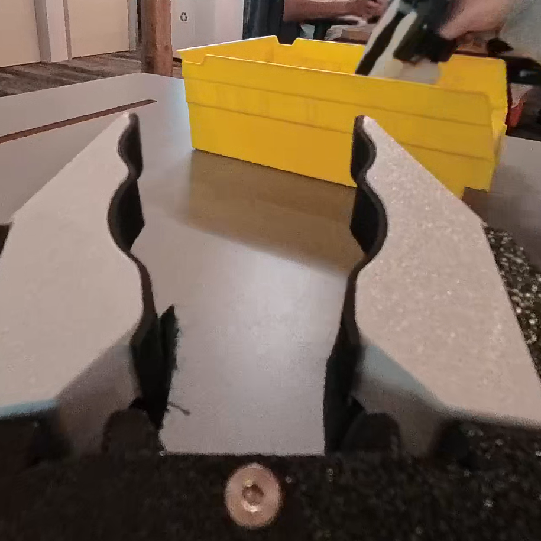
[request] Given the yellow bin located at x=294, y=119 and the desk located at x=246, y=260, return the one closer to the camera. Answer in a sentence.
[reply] From the camera's viewpoint, the closer of the yellow bin located at x=294, y=119 and the desk located at x=246, y=260 is the desk.
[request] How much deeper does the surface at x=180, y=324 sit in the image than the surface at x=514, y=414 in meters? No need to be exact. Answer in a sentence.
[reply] Seen from the camera, the surface at x=180, y=324 lies further off than the surface at x=514, y=414 by about 0.19m.
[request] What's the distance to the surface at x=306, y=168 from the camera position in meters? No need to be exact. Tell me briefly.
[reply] The surface at x=306, y=168 appears at a camera distance of 0.44m.
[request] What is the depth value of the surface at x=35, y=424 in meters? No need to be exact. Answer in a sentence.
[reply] The range from the camera to the surface at x=35, y=424 is 0.06m.
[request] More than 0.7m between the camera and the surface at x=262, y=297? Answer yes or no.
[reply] No.
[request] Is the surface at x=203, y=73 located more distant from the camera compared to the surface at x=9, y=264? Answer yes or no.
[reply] Yes.
